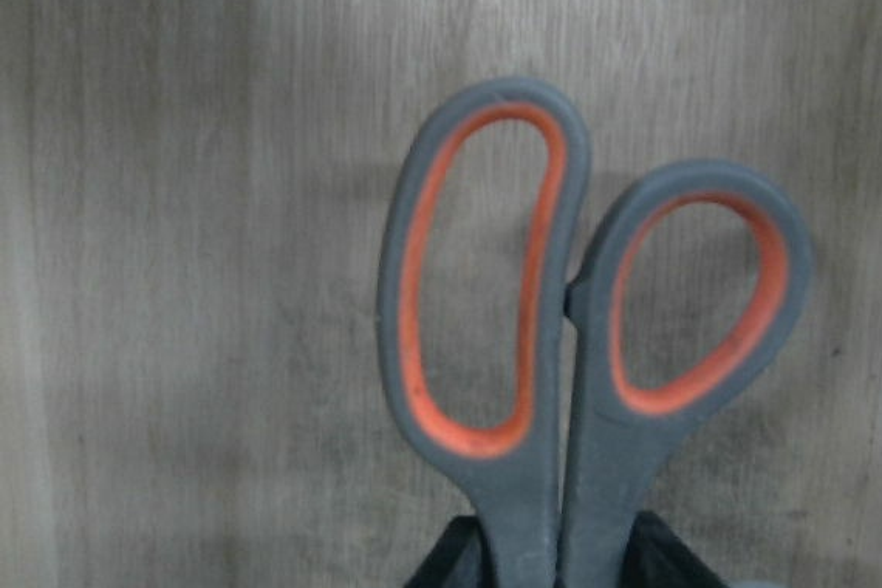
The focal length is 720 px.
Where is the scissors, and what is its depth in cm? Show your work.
Pixel: (554, 554)
Opposite edges: (381, 260), (680, 441)
Span in pixels = sqrt((680 - 381)**2 + (441 - 260)**2) = 350 px
Real span ~ 6.5 cm
Distance = focal length * real span / span in pixels = 720 * 6.5 / 350 = 13.4 cm
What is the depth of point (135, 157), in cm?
17.4
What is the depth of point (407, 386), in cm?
13.0
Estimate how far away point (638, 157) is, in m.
0.17
